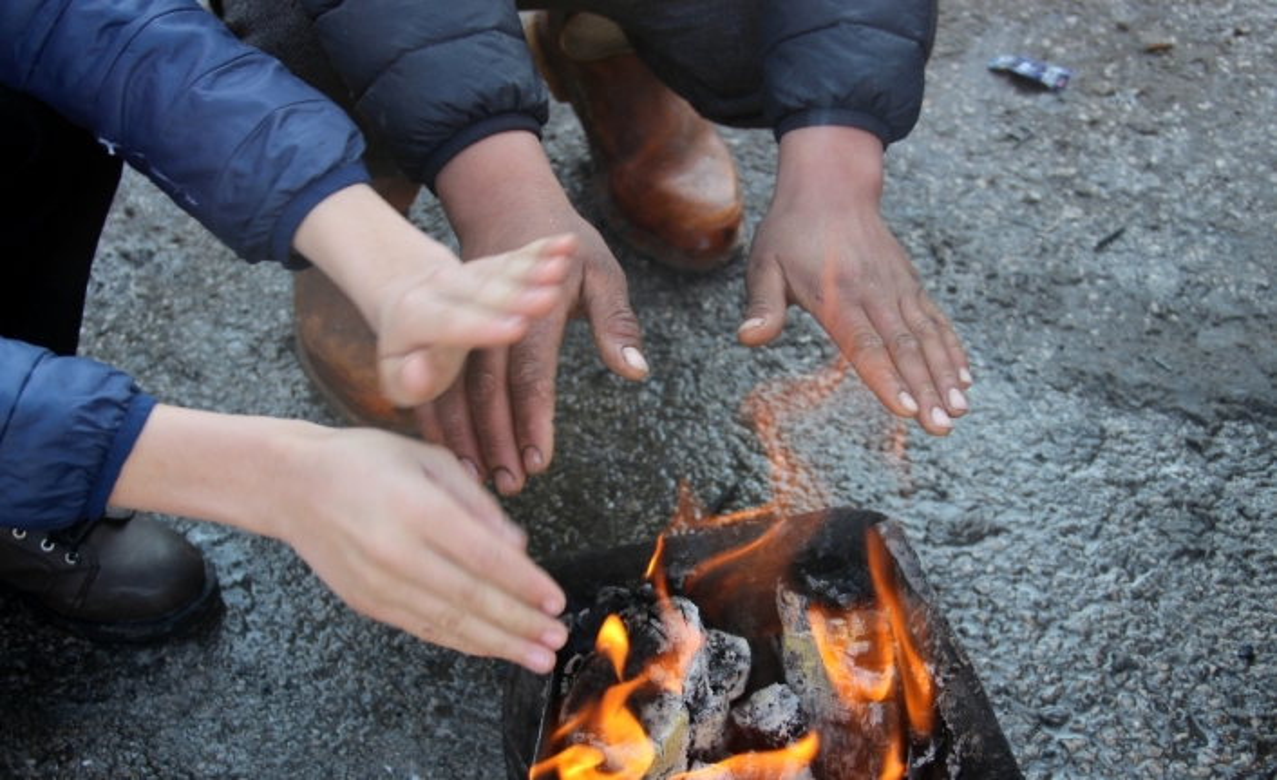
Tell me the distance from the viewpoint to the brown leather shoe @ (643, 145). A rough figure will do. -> 96 cm, roughly.
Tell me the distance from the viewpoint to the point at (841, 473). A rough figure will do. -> 87 cm, roughly.
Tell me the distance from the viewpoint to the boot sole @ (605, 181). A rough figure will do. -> 99 cm, roughly.
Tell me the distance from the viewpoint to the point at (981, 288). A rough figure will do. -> 97 cm, roughly.
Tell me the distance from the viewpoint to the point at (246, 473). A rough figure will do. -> 58 cm, roughly.
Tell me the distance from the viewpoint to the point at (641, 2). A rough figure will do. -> 81 cm, roughly.
